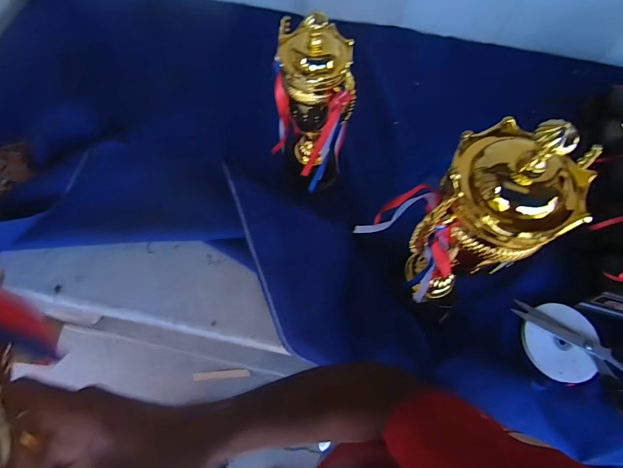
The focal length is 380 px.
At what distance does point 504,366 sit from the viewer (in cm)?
49.6

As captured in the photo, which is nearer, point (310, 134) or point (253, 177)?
point (310, 134)

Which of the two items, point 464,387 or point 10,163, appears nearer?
point 464,387

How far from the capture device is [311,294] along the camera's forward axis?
550 millimetres

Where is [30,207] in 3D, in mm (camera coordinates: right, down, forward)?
(-428, -40, 574)

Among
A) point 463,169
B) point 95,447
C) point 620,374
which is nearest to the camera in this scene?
point 95,447

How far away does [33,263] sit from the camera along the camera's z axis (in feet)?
1.825

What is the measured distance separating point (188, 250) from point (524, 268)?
50.7 centimetres

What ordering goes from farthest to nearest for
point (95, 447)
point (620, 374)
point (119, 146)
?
point (119, 146) → point (620, 374) → point (95, 447)

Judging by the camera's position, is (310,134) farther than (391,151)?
No

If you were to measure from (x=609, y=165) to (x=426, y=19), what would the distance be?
0.442m

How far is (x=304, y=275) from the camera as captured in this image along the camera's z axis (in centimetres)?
55.5

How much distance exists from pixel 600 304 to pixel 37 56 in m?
0.983

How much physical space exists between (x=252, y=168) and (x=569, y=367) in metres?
0.537

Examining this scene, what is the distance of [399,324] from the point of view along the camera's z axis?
50.4cm

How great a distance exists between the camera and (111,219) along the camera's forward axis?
602mm

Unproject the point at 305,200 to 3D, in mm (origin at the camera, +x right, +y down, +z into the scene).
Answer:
(-9, -52, 582)

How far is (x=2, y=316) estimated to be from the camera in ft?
0.517

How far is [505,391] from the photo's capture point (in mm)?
493

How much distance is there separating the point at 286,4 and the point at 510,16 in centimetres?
45.0

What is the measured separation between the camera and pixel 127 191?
0.616 metres

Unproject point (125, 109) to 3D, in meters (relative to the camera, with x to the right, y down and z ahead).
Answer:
(-0.312, -0.210, 0.632)

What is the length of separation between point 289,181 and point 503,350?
388mm
